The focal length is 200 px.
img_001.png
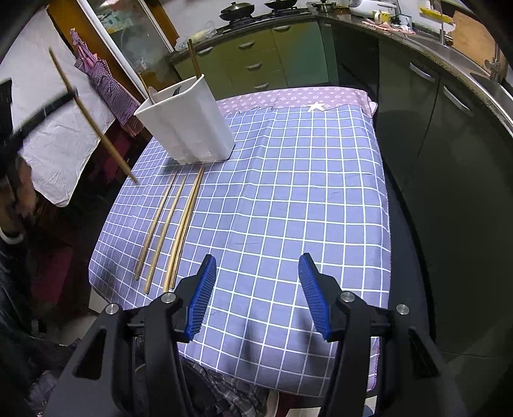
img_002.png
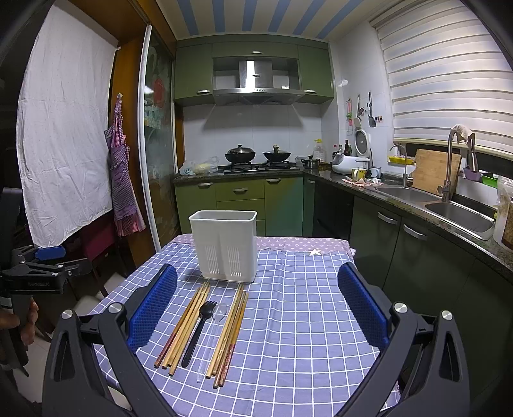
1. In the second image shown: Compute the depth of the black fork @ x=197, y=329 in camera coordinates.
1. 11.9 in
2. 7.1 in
1
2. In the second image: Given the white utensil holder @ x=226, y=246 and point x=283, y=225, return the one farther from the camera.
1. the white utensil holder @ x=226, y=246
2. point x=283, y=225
2
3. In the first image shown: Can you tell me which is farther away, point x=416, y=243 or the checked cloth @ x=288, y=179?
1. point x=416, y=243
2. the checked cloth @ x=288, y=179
1
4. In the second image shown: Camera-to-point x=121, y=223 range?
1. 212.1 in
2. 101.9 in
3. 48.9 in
3
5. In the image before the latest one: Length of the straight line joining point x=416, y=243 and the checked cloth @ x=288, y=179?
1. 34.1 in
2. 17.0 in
1
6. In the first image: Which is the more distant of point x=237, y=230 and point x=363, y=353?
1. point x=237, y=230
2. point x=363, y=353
1
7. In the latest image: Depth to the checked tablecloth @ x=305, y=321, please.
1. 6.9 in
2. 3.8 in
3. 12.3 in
3
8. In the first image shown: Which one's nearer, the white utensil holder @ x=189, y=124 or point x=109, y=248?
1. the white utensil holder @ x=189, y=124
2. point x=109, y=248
1
